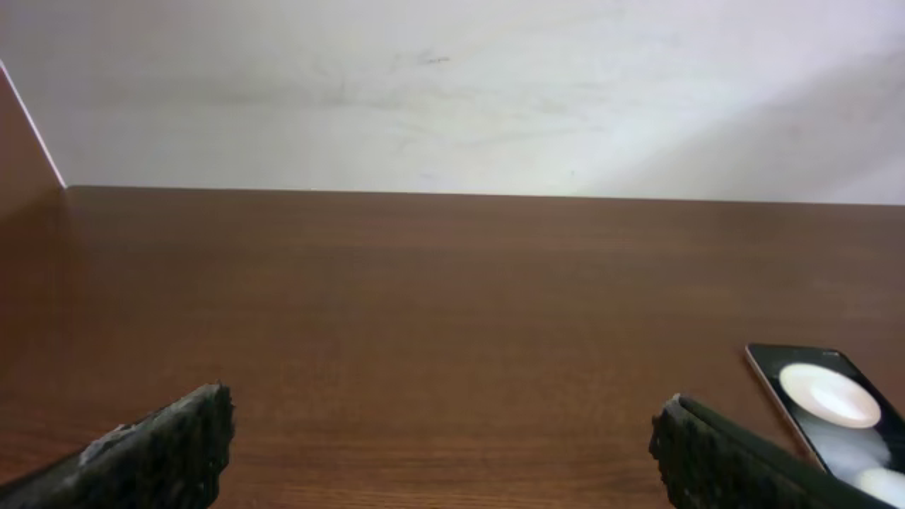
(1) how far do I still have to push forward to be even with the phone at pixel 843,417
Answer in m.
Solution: 0.148
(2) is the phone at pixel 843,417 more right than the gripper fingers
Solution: yes
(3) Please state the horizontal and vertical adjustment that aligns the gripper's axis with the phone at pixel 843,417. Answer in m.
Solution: right: 0.254, down: 0.152
